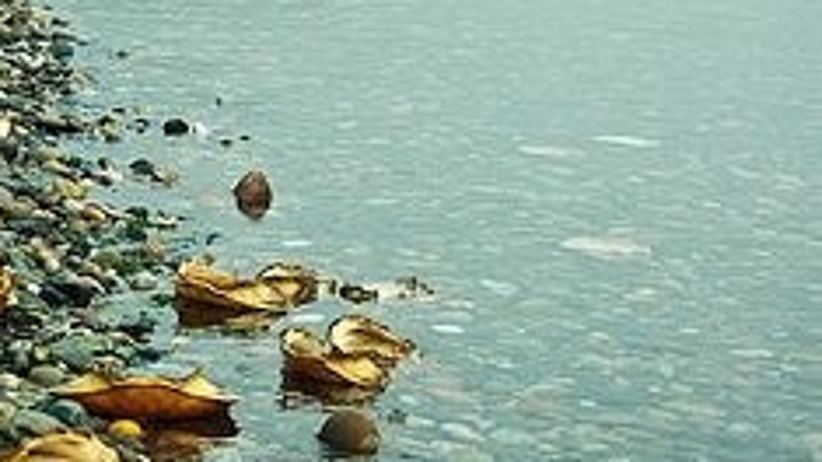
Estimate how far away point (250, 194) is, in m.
7.93
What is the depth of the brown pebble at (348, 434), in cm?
532.0
